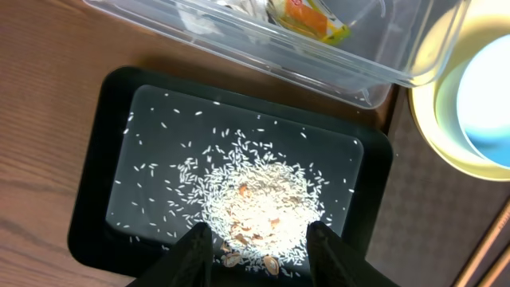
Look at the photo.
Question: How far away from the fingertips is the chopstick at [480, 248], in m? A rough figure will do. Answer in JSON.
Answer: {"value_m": 0.31}

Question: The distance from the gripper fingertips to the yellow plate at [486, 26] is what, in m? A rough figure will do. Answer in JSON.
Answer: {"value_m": 0.33}

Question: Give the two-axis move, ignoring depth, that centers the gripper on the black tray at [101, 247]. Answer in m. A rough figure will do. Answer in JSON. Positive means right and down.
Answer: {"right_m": -0.16, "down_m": 0.14}

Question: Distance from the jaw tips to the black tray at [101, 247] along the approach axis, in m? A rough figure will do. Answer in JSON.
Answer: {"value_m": 0.12}

